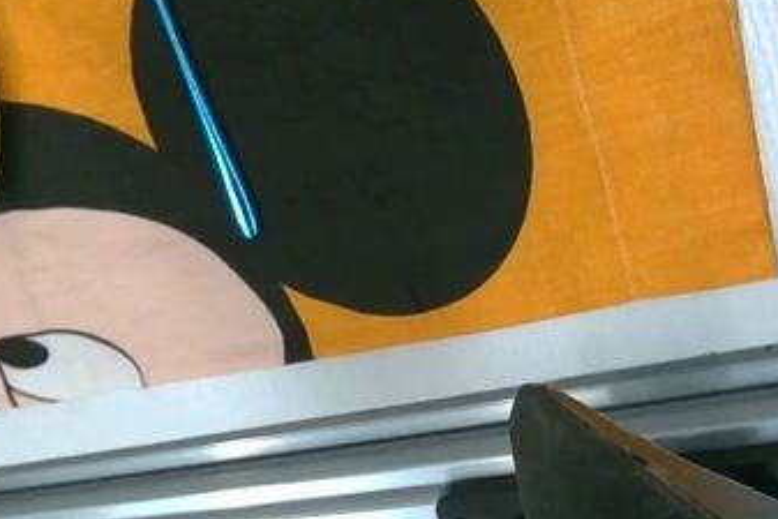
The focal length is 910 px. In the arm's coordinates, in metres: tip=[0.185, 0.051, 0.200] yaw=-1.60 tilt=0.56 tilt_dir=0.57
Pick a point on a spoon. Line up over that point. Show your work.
Spoon: pixel (181, 54)
Spot straight below the gripper: (430, 119)
Offset right in the picture ≈ -0.093 m
Offset up in the picture ≈ 0.016 m
Picture right, in the arm's axes = (cos(yaw), sin(yaw)) = (cos(-1.60), sin(-1.60)) = (-0.029, -1.000)
Picture up, in the arm's axes = (-sin(yaw), cos(yaw)) = (1.000, -0.029)
Move = offset right × picture right + offset up × picture up = -0.093 × (-0.029, -1.000) + 0.016 × (1.000, -0.029) = (0.019, 0.093) m
Goal = tip + move = (0.185, 0.051) + (0.019, 0.093) = (0.204, 0.144) m
Length of the move = √(0.019² + 0.093²) = 0.095 m
Lined up before the move (within 0.02 m)? 0.095 ≥ 0.02, so no
